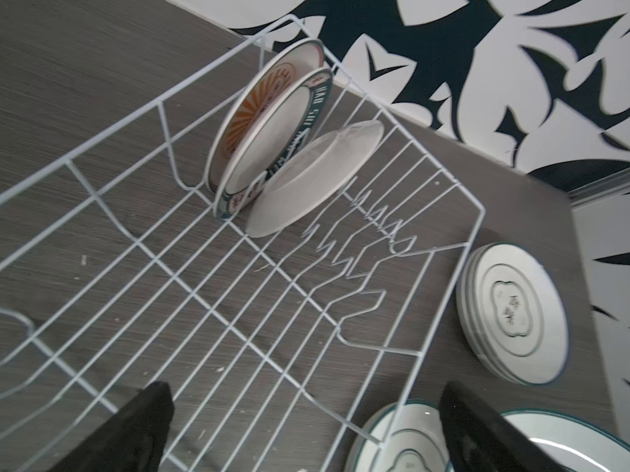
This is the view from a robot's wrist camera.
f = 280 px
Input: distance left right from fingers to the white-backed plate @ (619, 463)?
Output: 12.8in to the right
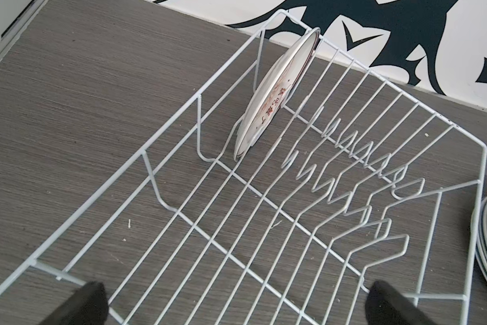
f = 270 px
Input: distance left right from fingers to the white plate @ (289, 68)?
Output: 2.3in to the right
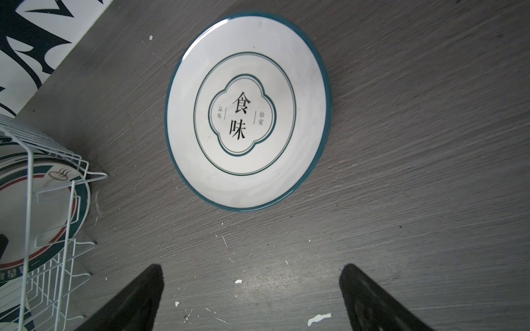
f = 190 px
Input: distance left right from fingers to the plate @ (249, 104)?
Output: 0.4in to the left
